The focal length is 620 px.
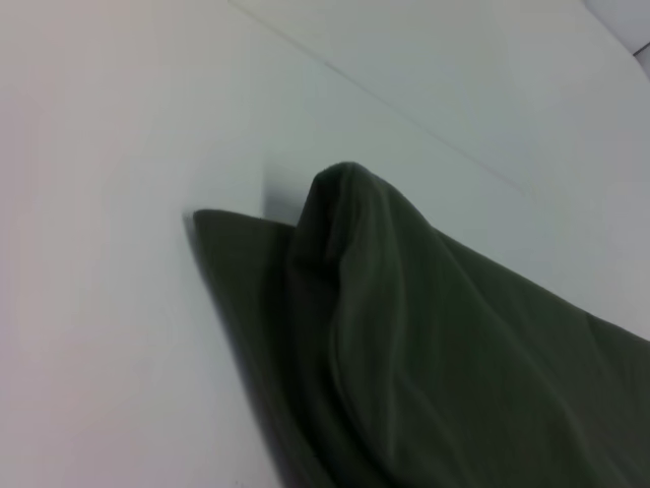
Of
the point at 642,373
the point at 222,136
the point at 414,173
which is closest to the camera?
the point at 222,136

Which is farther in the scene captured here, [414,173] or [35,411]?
[414,173]

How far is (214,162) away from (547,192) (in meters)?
0.312

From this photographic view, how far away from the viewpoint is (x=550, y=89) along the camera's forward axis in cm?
62.3

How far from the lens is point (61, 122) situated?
0.667 feet

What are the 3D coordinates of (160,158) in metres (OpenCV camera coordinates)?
(-0.057, -0.032, 0.224)

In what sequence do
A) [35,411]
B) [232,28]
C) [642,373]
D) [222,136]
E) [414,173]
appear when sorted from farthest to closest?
[642,373] > [414,173] > [232,28] > [222,136] > [35,411]

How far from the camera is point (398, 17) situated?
450mm

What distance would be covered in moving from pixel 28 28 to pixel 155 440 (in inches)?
5.74

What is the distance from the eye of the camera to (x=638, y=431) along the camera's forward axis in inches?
14.42

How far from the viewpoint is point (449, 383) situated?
0.265m

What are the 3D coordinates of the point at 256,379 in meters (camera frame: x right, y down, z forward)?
(-0.020, 0.042, 0.200)

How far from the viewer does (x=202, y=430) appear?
18.1 centimetres

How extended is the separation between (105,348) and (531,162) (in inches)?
15.40

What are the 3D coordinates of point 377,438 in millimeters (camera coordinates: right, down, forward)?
(20, 65, 213)

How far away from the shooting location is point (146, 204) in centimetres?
20.9

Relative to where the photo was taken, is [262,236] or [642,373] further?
[642,373]

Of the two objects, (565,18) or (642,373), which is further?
(565,18)

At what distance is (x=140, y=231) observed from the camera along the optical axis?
0.202 m

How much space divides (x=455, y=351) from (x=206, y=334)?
0.413 ft

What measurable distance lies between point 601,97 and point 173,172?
2.229ft

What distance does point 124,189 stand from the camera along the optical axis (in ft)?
0.676

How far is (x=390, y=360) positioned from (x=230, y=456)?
0.257ft
